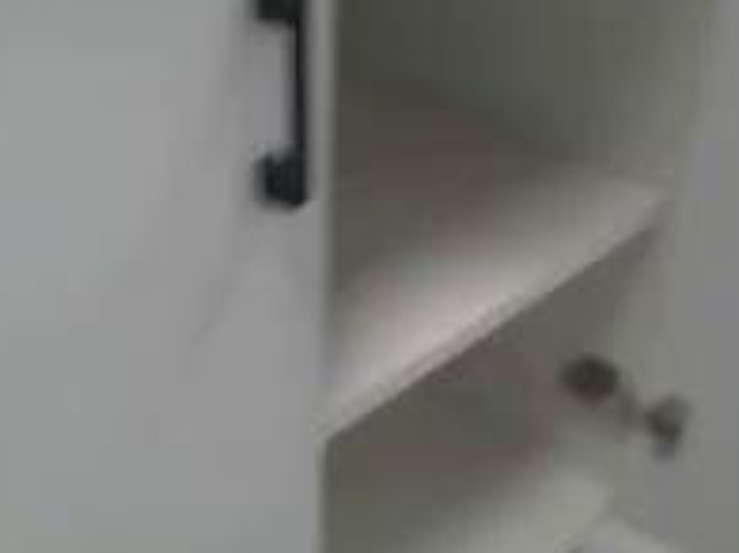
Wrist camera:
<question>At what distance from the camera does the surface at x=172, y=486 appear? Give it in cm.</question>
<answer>About 55.9 centimetres from the camera.</answer>
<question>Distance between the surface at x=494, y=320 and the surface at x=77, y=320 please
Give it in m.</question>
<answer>Around 0.355 metres.</answer>
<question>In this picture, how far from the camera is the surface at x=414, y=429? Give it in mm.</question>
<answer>Approximately 1073 millimetres.</answer>
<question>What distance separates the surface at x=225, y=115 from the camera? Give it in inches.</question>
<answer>Its depth is about 19.4 inches.</answer>
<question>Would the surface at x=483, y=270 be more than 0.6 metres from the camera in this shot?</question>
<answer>yes</answer>
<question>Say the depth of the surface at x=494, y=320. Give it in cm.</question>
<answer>About 77.3 centimetres from the camera.</answer>
